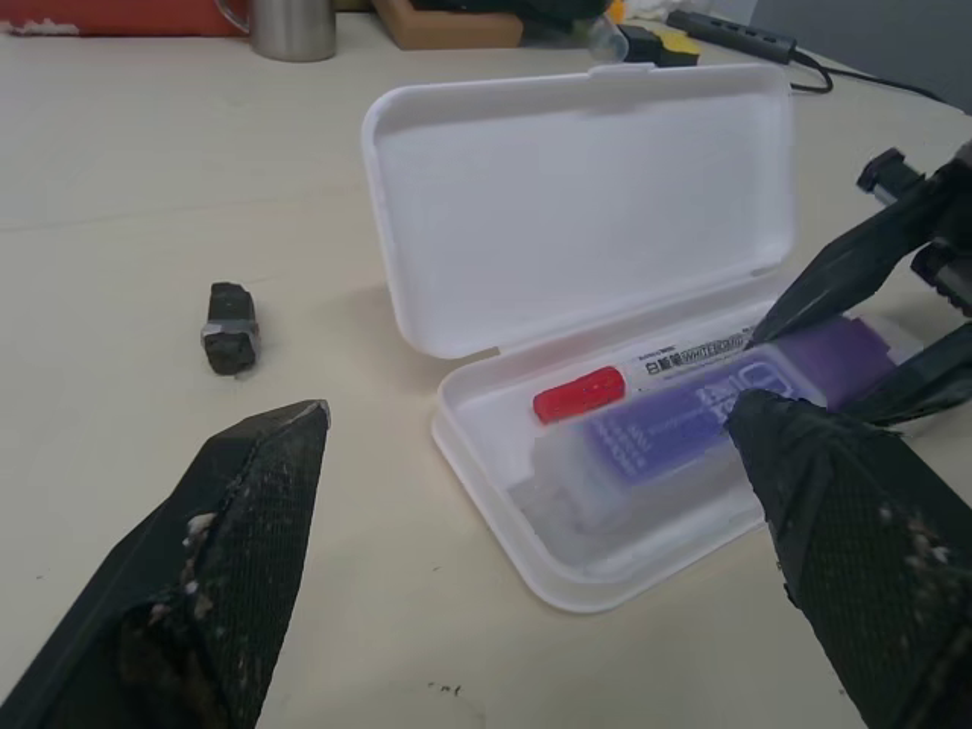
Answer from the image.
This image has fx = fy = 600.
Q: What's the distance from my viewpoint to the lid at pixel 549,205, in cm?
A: Close to 21 centimetres.
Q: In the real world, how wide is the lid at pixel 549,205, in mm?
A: Something like 88 millimetres.
